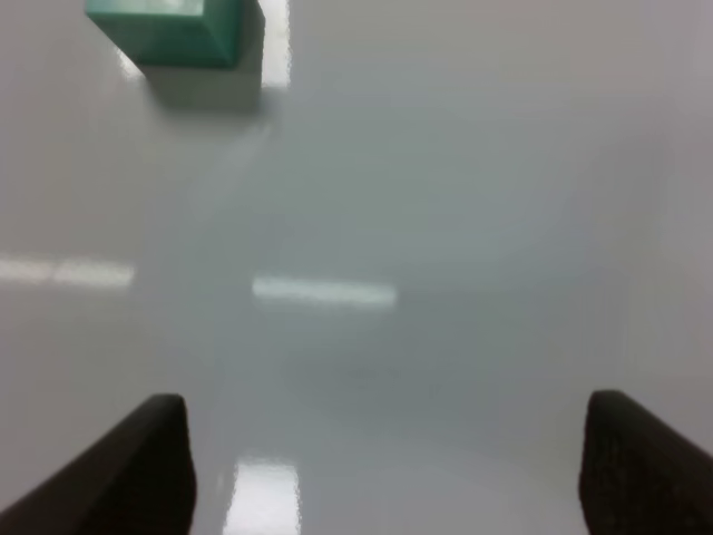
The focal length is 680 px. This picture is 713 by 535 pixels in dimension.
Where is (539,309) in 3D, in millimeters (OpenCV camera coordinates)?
(82, 18, 308)

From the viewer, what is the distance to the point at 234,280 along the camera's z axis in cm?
30.0

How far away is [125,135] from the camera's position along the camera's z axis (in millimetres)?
291

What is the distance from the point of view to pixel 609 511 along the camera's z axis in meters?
0.108

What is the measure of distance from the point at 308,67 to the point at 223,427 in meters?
0.163

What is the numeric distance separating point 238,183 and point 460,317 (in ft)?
0.377

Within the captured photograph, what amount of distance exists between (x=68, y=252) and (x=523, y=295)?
201 millimetres

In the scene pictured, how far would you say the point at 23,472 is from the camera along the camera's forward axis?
0.301 metres

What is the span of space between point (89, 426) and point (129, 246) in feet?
0.266

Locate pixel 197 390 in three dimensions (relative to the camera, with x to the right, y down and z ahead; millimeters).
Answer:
(-72, 54, 303)

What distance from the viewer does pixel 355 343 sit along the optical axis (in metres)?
0.305

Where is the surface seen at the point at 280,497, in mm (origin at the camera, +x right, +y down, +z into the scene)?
(-36, 104, 308)

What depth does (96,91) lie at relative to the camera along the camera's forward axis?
289mm

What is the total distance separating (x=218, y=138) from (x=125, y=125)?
3.9 centimetres

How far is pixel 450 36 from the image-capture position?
0.969 ft

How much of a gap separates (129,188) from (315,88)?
0.298 feet

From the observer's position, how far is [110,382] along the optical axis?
0.300 meters

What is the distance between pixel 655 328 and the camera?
312 mm
